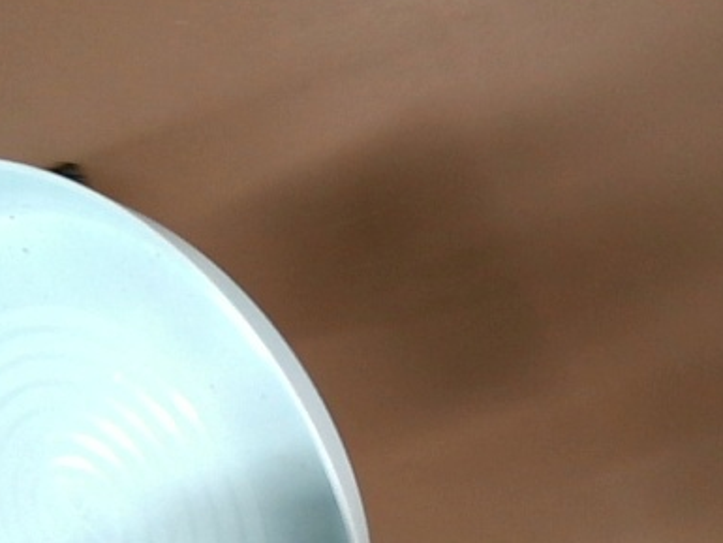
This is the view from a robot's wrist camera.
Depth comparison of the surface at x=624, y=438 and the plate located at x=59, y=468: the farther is the surface at x=624, y=438.
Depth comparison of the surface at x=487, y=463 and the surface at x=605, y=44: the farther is the surface at x=487, y=463.
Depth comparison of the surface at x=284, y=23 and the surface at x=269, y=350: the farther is the surface at x=284, y=23.
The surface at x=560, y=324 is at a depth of 49.8 cm.
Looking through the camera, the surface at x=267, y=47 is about 48.1 cm away.
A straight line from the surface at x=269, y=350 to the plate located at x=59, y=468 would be 8.1 cm long.
